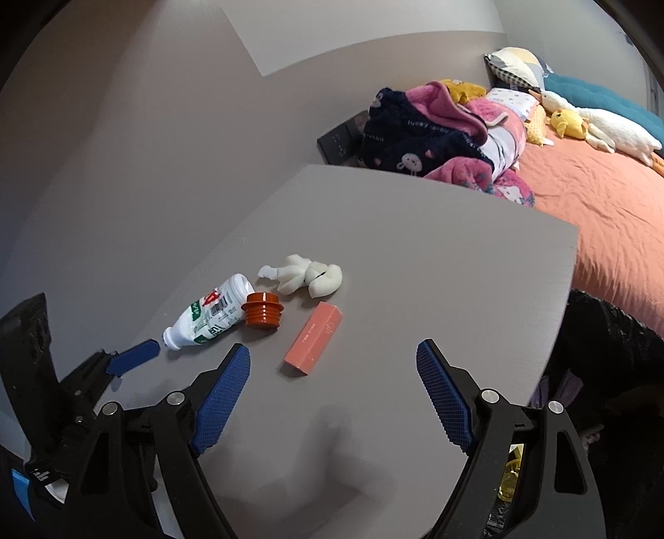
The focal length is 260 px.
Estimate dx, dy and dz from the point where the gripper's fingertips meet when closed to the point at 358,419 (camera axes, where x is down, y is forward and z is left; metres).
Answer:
(0.074, 0.048, -0.020)

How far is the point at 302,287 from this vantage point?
0.931 ft

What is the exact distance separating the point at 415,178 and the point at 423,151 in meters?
0.137

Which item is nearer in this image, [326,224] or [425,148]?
[326,224]

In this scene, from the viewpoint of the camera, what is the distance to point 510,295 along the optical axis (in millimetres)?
184

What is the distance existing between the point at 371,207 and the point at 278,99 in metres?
0.296

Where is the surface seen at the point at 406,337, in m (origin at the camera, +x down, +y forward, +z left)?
(0.050, 0.205, -0.062)

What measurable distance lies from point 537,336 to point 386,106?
48.4 centimetres

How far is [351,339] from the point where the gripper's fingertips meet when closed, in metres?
0.098

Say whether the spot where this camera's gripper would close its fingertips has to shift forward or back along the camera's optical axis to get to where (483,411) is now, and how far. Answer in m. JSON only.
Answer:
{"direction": "back", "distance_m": 0.063}

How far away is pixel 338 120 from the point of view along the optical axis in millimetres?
497

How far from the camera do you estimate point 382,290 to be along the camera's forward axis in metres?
0.243

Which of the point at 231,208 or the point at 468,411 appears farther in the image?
the point at 231,208

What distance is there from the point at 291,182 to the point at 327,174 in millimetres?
82

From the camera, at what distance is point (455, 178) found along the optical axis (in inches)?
13.80

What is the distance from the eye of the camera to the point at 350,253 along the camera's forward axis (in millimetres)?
291

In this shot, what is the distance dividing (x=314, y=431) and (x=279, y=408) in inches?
1.65

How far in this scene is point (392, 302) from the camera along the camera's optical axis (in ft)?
0.757

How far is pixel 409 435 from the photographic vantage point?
0.155 meters

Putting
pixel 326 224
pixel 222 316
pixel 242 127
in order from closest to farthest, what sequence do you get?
pixel 222 316
pixel 326 224
pixel 242 127

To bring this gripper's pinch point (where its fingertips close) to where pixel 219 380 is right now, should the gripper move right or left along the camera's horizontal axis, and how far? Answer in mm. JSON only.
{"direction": "left", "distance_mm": 44}

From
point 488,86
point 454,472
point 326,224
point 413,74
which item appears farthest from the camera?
point 488,86

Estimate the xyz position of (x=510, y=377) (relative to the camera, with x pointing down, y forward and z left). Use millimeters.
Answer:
(75, 147, -134)

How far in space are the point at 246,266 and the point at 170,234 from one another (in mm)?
164

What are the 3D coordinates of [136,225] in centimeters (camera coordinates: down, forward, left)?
(-8.6, 32.1, 32.0)

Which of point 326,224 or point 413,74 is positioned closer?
point 326,224

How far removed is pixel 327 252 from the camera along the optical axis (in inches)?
12.13
